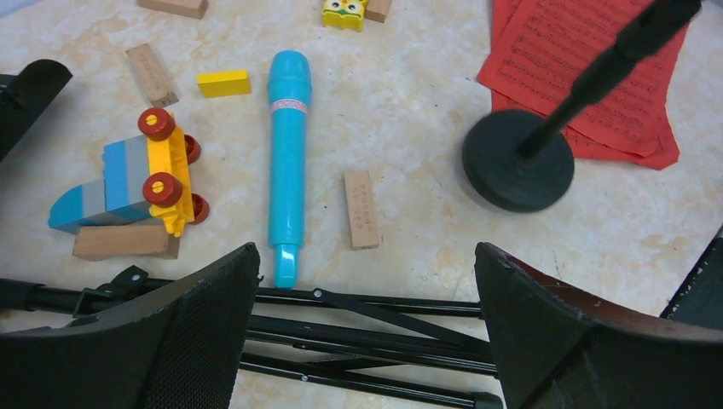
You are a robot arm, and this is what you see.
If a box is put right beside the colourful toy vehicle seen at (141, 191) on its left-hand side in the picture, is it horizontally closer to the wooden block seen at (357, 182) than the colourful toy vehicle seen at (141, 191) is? no
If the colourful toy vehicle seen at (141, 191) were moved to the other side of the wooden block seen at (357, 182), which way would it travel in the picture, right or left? right
